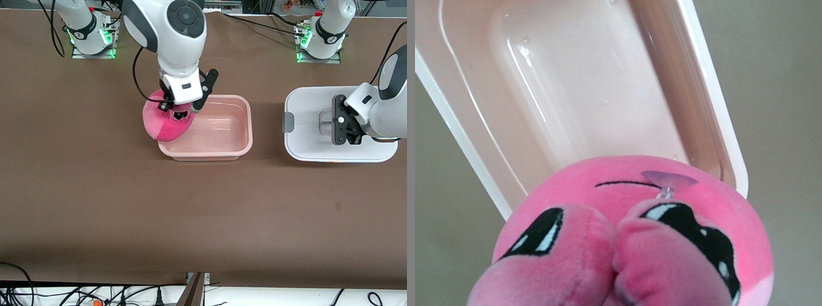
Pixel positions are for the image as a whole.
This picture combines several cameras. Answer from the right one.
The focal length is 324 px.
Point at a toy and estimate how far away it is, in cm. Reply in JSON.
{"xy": [639, 250], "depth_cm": 11.4}
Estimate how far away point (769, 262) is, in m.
0.197
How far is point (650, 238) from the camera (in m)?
0.118
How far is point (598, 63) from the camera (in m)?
0.400
